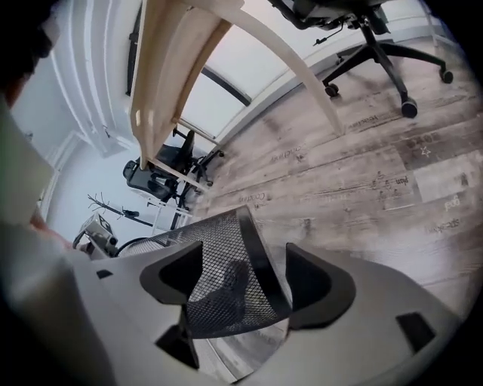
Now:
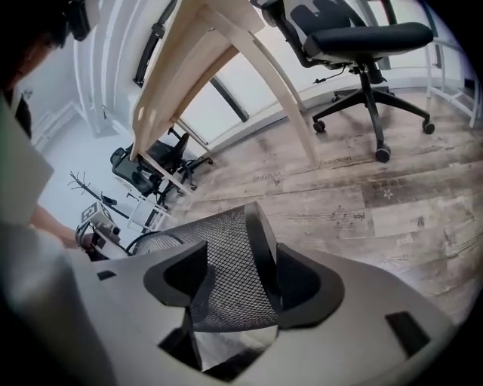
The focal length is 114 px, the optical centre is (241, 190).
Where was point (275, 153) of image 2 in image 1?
[290, 128]
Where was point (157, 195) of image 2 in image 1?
[176, 199]
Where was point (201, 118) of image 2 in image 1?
[202, 114]
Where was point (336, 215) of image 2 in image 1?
[378, 183]
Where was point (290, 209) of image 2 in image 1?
[322, 185]
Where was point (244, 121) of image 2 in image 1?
[247, 104]
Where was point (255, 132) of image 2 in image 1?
[261, 113]
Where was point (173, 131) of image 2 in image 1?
[177, 132]
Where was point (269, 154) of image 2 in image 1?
[283, 130]
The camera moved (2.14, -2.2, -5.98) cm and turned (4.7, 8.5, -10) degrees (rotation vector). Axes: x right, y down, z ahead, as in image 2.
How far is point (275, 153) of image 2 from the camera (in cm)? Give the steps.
In image 1: (290, 128)
Lens distortion: too large to triangulate
Depth ~ 69.6 cm
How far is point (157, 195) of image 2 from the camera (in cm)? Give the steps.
In image 1: (176, 199)
Lens distortion: too large to triangulate
Depth ~ 174.3 cm
